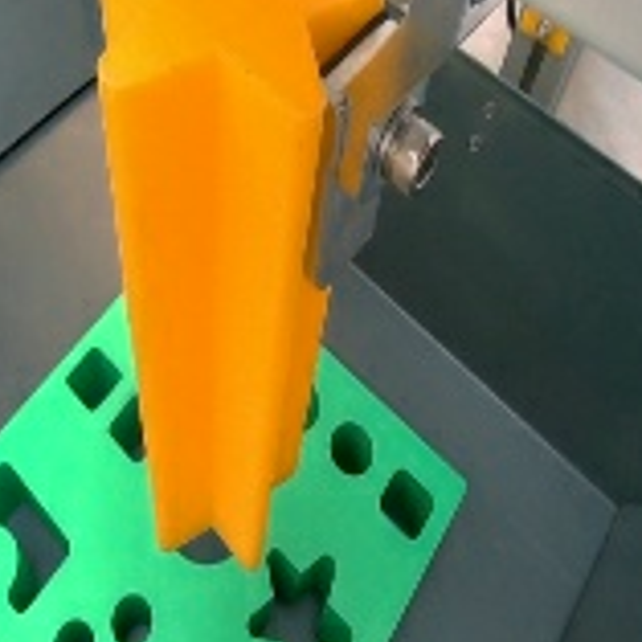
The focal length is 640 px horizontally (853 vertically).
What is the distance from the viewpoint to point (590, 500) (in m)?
0.47

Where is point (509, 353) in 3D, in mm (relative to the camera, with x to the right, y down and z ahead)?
(129, 17, 466)

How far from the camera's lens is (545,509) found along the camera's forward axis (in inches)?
18.00

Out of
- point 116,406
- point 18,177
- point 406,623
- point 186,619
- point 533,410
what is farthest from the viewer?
point 18,177

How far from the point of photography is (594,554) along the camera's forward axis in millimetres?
449

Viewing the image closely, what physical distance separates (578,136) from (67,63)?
418 mm

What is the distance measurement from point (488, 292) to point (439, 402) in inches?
2.75

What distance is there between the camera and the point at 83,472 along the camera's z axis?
14.28 inches

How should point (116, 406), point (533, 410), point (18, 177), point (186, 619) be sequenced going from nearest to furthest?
point (186, 619)
point (116, 406)
point (533, 410)
point (18, 177)

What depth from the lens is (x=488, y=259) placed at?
44.5cm

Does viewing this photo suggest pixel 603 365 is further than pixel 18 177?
No

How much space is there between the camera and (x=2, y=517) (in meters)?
0.38

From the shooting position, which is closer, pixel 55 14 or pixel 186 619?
pixel 186 619

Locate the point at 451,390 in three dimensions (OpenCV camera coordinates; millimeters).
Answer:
(94, 38, 484)

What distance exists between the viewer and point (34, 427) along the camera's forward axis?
1.212 ft

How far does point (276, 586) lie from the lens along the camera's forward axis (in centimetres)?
38.7

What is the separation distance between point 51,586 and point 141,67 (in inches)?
11.63

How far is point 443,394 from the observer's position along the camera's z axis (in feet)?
1.58

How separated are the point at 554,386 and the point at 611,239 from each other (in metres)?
0.10

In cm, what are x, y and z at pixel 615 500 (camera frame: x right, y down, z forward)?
(19.7, 9.1, 46.4)

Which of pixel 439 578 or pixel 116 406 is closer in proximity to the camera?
pixel 116 406

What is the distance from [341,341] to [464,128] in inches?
5.74

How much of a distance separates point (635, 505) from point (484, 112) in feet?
0.73
